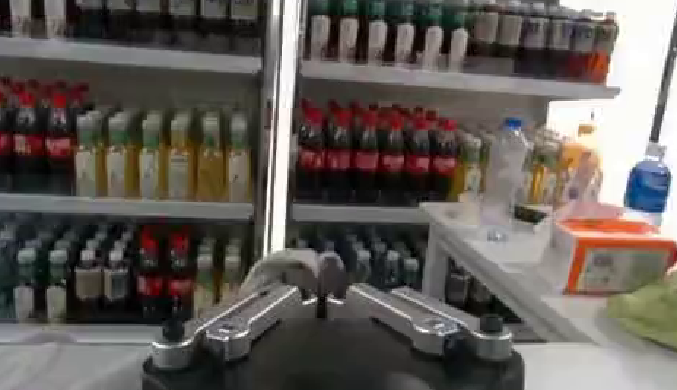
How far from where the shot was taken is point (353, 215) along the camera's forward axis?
4.024ft

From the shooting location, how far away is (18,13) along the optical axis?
3.275ft

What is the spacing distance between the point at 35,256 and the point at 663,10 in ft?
7.68

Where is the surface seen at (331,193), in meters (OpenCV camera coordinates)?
(-0.020, -0.005, 1.248)

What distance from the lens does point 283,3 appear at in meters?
0.96

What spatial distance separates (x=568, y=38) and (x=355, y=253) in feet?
2.67

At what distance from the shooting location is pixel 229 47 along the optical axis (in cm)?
114.7

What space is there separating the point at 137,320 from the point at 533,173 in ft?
3.69

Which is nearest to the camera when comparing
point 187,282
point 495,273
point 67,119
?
point 495,273

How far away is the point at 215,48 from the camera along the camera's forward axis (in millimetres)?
1136

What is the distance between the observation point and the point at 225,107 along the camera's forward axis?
57.52 inches

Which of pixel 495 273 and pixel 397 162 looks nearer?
pixel 495 273

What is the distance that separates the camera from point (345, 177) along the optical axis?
4.072ft

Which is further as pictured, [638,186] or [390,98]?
[390,98]

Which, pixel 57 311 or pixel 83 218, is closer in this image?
pixel 57 311

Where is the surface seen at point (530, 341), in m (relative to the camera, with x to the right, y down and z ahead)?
(0.532, 0.405, 1.388)

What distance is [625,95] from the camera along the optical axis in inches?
78.10

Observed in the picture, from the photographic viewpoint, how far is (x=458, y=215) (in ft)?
3.38

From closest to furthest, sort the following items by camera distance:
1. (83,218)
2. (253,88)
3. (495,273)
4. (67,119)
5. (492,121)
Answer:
(495,273)
(67,119)
(83,218)
(253,88)
(492,121)

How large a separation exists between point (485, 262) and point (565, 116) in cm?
116.0

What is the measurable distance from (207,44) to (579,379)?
3.303 ft

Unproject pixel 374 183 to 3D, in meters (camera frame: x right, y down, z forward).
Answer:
(0.091, -0.032, 1.272)

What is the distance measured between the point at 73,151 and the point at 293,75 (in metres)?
0.56
